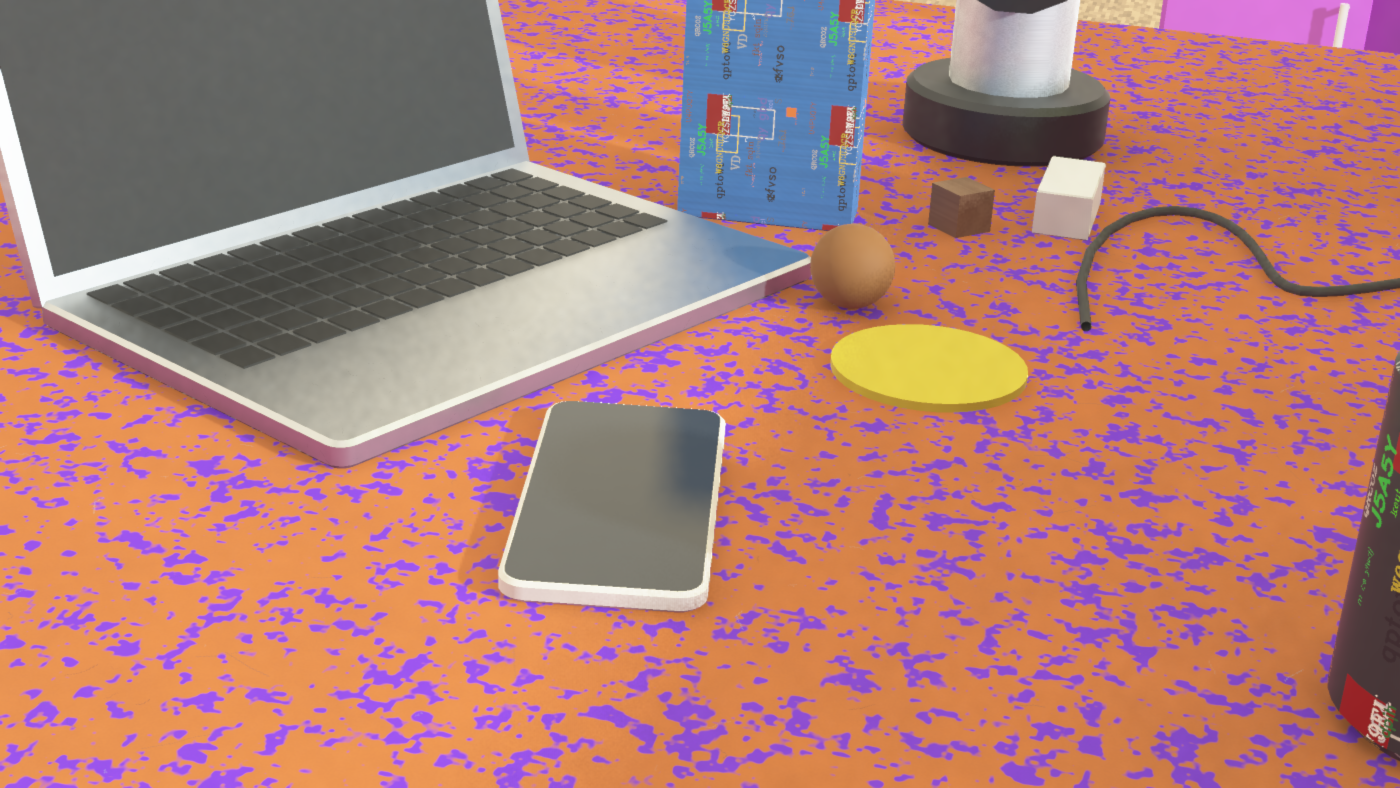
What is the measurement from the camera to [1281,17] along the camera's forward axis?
2.504m

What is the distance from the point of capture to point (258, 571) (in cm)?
67.7

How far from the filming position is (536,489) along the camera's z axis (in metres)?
0.724

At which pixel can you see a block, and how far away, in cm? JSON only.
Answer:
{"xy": [961, 207], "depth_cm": 101.3}

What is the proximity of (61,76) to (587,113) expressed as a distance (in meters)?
0.397

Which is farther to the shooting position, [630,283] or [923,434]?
[630,283]

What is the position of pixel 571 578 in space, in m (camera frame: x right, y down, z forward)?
(-0.044, 0.063, 0.666)

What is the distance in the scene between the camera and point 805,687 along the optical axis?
0.627 meters

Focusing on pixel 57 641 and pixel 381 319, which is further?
pixel 381 319

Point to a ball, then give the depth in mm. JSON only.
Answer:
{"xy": [852, 266], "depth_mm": 898}

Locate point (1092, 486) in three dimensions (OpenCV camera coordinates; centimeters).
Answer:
(15.4, 3.6, 76.6)

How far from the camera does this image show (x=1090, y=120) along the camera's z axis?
1139 mm

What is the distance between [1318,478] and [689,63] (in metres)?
0.388

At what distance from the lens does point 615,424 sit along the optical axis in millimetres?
778

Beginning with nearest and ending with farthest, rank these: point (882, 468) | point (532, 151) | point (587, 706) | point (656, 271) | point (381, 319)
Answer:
point (587, 706) < point (882, 468) < point (381, 319) < point (656, 271) < point (532, 151)

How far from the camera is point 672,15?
142.7cm

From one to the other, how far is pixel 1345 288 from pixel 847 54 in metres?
0.272

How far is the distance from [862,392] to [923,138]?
0.361 metres

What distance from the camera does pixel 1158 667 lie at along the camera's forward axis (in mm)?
647
